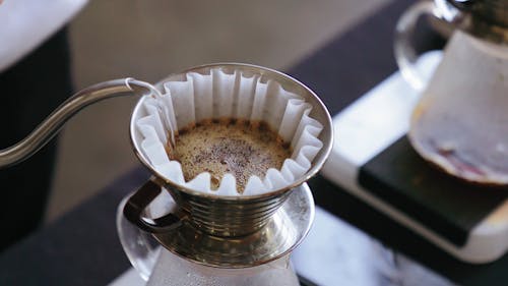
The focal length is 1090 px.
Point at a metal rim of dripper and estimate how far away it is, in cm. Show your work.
Location: (265, 76)
Opposite edges: (131, 137), (330, 119)
Size in the image = √((330 − 131)² + (137 − 119)²) = 200 px
Physical size ≈ 11.4 cm
Distance = focal length × physical size ÷ size in the image = 1090 × 11.4 ÷ 200 = 62.1 cm
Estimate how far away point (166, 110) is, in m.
0.613
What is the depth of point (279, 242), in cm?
63.8
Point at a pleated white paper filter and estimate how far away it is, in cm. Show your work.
Location: (238, 107)
Opposite edges: (138, 119), (317, 135)
Size in the image = √((317 − 138)² + (135 − 119)²) = 180 px
Physical size ≈ 10.3 cm
Distance = focal length × physical size ÷ size in the image = 1090 × 10.3 ÷ 180 = 62.4 cm
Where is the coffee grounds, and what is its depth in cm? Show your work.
Location: (229, 151)
Opposite edges: (169, 152), (291, 151)
Size in the image = √((291 − 169)² + (152 − 151)²) = 122 px
Physical size ≈ 6.9 cm
Distance = focal length × physical size ÷ size in the image = 1090 × 6.9 ÷ 122 = 61.6 cm
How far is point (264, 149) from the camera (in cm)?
62.5
